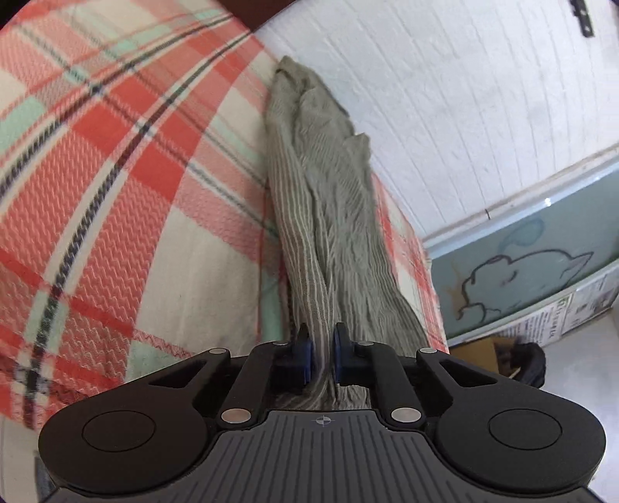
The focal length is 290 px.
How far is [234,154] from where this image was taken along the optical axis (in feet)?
0.77

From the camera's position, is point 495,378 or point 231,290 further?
point 231,290

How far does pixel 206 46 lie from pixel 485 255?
108.5cm

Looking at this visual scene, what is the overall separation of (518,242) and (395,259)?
0.74 metres

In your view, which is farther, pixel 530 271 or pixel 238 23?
pixel 530 271

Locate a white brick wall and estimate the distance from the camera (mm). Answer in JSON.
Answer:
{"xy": [464, 97], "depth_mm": 553}

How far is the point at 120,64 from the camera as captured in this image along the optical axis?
0.466 ft

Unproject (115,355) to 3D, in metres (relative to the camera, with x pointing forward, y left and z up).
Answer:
(0.096, 0.088, -0.040)

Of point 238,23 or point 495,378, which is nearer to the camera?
point 495,378

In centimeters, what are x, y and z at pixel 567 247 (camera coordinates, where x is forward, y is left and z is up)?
(95.8, -111.8, 6.7)

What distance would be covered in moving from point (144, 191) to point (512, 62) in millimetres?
784

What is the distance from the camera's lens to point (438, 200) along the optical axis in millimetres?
814

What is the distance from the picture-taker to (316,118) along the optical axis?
0.36 meters

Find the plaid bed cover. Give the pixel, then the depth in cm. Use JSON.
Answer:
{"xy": [116, 201], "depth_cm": 12.3}

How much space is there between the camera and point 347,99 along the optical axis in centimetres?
57.6

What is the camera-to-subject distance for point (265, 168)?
27.0 cm

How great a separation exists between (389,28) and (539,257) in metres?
1.10

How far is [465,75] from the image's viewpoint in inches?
19.99

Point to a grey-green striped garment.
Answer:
(325, 217)

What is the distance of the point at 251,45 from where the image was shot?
0.38m
